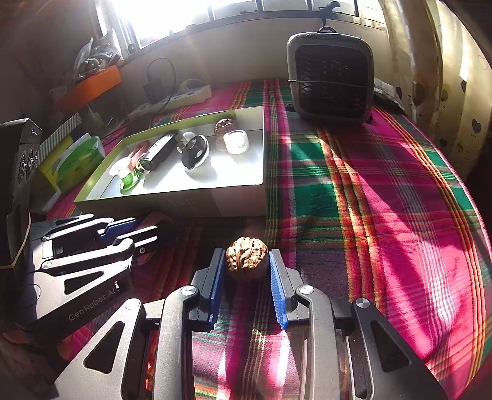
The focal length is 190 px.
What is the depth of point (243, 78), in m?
0.47
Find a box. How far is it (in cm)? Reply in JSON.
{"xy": [228, 185], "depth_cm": 12.8}
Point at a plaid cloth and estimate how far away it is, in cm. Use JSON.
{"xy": [373, 215], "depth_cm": 13.2}
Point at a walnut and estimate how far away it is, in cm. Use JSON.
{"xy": [248, 261], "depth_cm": 10.6}
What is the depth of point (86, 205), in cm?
16.9
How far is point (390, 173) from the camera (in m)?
0.16
